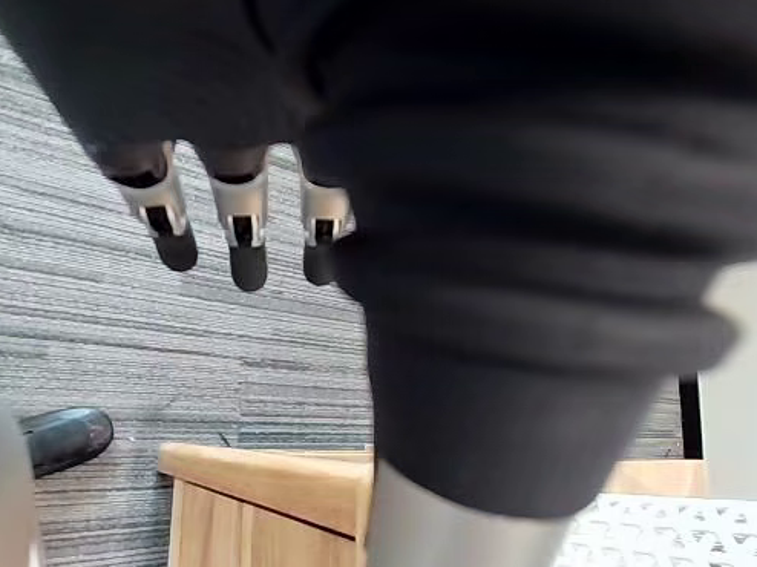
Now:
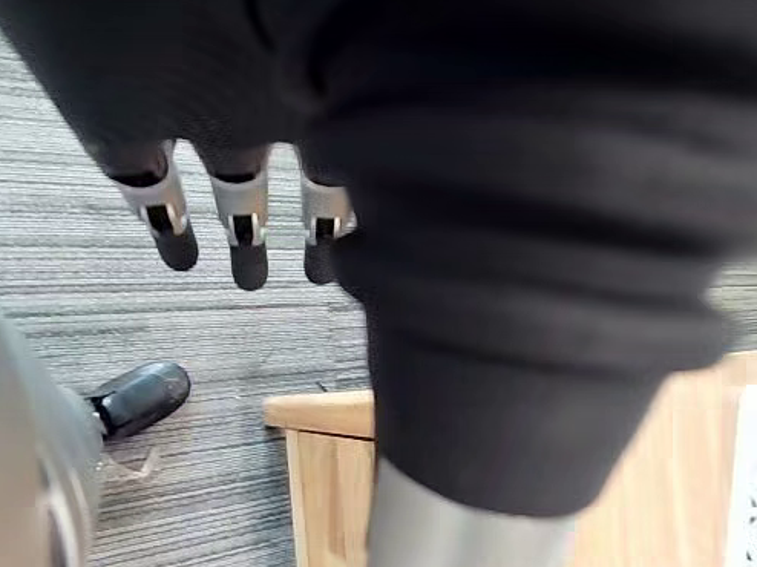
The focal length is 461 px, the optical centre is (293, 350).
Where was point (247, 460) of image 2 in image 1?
[132, 506]
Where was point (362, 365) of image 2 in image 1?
[266, 419]
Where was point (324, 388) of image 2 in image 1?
[225, 440]
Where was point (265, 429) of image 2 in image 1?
[156, 475]
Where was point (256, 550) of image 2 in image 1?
out of view
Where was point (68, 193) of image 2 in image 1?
out of view
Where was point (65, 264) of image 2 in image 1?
out of view
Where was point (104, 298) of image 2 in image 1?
[3, 319]
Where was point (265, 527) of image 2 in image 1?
out of view
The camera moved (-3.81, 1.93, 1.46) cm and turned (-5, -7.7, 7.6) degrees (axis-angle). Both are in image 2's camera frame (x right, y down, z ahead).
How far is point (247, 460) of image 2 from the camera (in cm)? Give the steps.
Same point in image 1: (132, 506)
Lens distortion: small
Without the rotation = (132, 506) rotated by (5, 7.7, -7.6) degrees = (220, 473)
Shift in x = 220 - 247 = -27 px
Pixels from centre = 220 - 293 = -73 px
Depth = (focal length * move right - pixels from centre * move ahead) / shift = (461 * (-3.81) - (-73) * 1.46) / (-27) = (-1756.41 - (-106.58)) / (-27) = -1649.83 / (-27) = 61.1 cm
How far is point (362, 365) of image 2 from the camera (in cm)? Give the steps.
Same point in image 1: (266, 419)
Lens distortion: small
Without the rotation = (266, 419) rotated by (5, 7.7, -7.6) degrees = (335, 377)
Shift in x = 335 - 362 = -27 px
Pixels from centre = 335 - 293 = 42 px
Depth = (focal length * move right - pixels from centre * move ahead) / shift = (461 * (-3.81) - 42 * 1.46) / (-27) = (-1756.41 - 61.32) / (-27) = -1817.73 / (-27) = 67.3 cm
